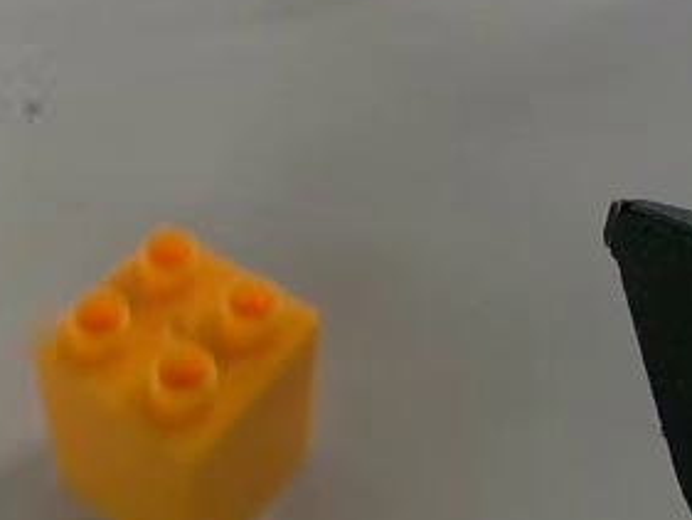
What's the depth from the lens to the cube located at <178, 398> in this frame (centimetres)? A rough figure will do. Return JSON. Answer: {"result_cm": 14}
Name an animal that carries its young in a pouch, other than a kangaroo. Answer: A wombat carries its young in a pouch.
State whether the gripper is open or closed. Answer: It appears open, with one finger visible.
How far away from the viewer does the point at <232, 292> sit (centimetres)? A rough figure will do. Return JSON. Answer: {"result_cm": 15}
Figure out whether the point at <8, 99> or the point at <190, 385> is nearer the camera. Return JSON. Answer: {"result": "point at <190, 385>"}
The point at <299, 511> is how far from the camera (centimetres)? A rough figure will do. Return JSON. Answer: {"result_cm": 17}
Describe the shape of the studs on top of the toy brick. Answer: The studs are short, round cylinders.
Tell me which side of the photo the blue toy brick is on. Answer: The toy brick is yellow-orange rather than blue, and it is on the left side.
